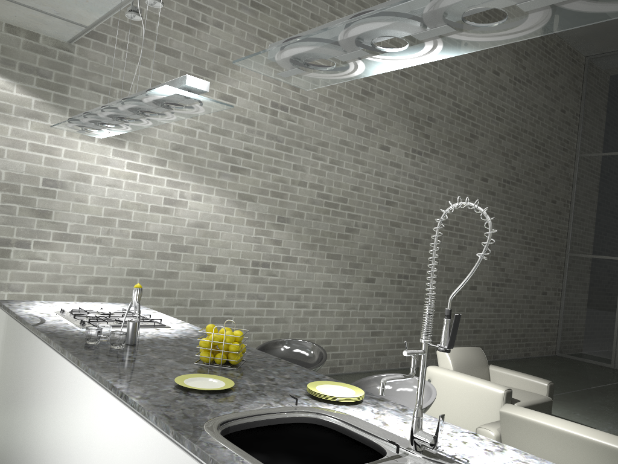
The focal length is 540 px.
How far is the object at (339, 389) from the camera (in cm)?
201.6
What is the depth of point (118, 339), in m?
2.377
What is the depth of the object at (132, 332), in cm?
252.0
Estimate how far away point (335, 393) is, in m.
2.007
